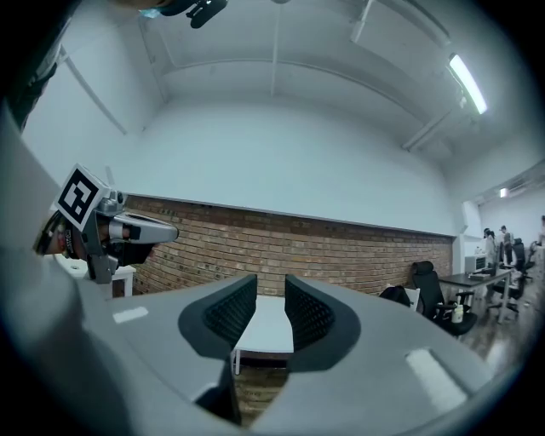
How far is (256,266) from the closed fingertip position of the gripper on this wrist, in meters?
0.98

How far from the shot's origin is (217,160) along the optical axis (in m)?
1.06

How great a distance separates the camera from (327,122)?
4.239ft

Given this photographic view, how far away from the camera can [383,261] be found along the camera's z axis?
107.4cm

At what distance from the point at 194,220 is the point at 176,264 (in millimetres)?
436

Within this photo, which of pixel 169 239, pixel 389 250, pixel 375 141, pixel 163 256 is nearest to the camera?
pixel 169 239

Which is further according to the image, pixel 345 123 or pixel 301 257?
pixel 345 123

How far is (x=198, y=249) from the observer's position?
100.5cm

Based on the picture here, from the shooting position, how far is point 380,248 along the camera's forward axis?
3.641ft

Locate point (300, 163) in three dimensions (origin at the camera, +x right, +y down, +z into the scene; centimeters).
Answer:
(24.7, -46.6, 110.6)

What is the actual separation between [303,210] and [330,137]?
944 mm

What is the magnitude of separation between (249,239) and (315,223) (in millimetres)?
605

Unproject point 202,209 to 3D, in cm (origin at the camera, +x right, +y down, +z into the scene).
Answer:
(-64.7, -5.0, 109.4)

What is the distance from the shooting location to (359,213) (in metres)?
1.04

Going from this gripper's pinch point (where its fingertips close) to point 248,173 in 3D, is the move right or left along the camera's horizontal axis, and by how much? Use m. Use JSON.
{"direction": "left", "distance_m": 0.200}

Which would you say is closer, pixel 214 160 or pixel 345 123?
pixel 214 160

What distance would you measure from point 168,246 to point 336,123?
230.4 cm

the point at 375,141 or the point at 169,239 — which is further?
the point at 375,141

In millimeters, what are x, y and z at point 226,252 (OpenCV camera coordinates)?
(-383, 310, 1019)

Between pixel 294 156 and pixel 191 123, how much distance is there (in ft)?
4.16

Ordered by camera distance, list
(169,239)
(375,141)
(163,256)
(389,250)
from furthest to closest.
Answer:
(375,141), (389,250), (163,256), (169,239)

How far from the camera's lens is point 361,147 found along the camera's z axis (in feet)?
4.09

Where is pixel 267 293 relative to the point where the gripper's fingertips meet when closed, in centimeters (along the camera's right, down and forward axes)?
(-3.4, 58.4, 84.9)

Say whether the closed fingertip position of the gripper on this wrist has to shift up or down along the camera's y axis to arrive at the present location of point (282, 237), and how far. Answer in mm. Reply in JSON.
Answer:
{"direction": "down", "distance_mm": 133}

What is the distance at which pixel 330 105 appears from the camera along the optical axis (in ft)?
4.63

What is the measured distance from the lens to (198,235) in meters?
1.03

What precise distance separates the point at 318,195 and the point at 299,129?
769 mm
